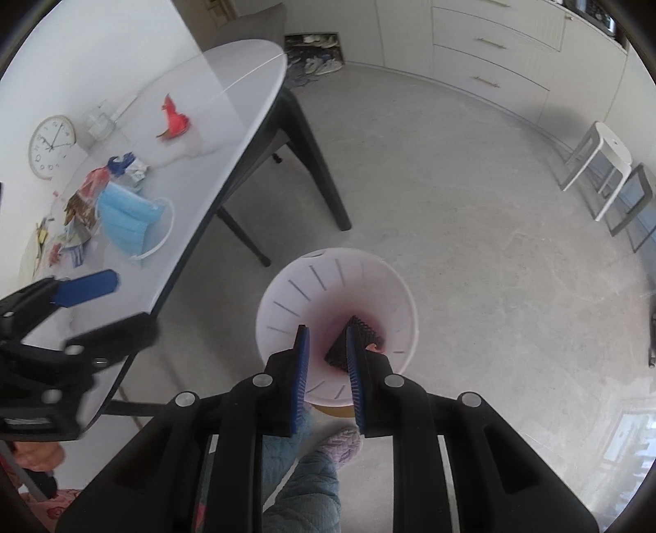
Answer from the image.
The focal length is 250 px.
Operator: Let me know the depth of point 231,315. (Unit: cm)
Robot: ~98.1 cm
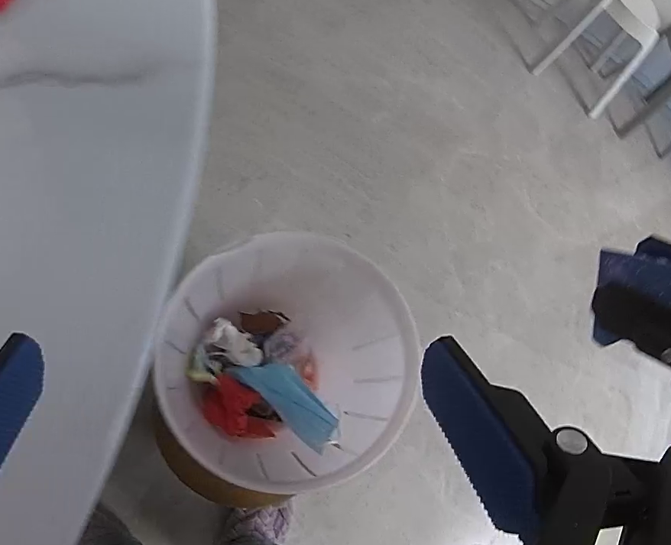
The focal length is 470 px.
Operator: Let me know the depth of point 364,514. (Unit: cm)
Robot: ~90.3 cm
